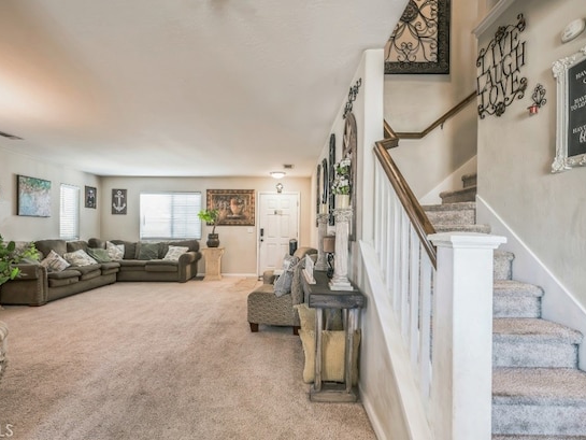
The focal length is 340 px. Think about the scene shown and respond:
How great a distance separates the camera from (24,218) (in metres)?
5.90

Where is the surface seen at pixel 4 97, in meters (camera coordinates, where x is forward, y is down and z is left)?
(3.18, -1.17, 2.75)

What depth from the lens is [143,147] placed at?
529 centimetres

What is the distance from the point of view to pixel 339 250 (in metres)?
2.39

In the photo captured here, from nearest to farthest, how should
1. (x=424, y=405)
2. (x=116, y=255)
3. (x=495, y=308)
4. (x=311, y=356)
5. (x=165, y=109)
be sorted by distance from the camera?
(x=424, y=405) < (x=495, y=308) < (x=311, y=356) < (x=165, y=109) < (x=116, y=255)

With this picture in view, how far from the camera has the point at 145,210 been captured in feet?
27.5

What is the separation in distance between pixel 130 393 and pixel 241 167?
16.9 ft

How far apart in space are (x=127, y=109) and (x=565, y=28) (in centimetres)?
364

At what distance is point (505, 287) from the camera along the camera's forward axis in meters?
2.10

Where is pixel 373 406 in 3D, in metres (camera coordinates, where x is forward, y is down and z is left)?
(2.06, 1.13, -0.49)

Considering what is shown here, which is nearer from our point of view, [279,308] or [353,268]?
[353,268]

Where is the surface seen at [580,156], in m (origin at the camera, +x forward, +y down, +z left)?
(1.78, -0.33, -1.50)

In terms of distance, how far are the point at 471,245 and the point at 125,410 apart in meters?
2.29

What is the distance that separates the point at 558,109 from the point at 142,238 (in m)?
8.40

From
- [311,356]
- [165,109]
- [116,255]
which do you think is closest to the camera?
[311,356]

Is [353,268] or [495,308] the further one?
[353,268]

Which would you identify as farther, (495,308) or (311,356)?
(311,356)

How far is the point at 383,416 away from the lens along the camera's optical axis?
186cm

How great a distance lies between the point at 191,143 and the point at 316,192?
2.37 m

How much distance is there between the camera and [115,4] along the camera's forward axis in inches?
72.5

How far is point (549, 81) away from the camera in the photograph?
6.74 feet

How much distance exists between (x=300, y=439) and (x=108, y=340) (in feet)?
8.16

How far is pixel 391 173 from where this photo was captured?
190 cm
